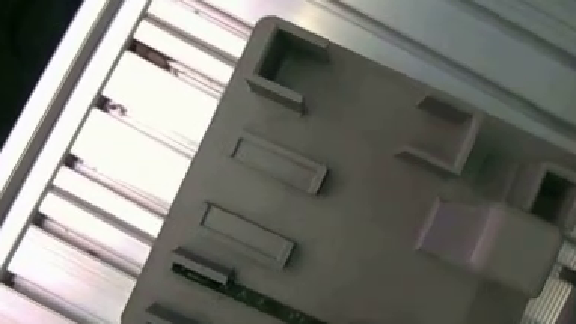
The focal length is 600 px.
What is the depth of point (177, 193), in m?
0.352
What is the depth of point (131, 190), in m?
0.361
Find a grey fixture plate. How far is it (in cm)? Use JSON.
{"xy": [346, 201], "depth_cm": 35.3}
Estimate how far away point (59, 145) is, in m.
0.358
